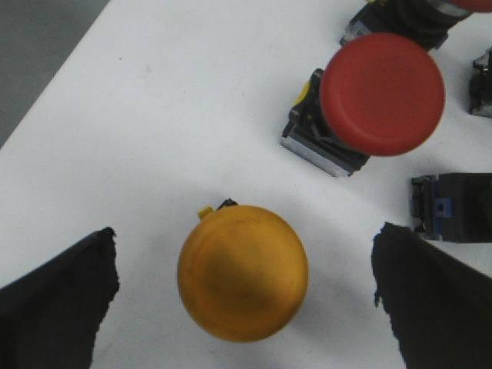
Operator: Find the true width of the yellow button at (243,264).
Options: 4 centimetres | 7 centimetres | 2 centimetres
Robot: 4 centimetres
Operator: Would the red button at (381,88) go between two walls 5.6 centimetres apart?
Options: Yes | No
Robot: Yes
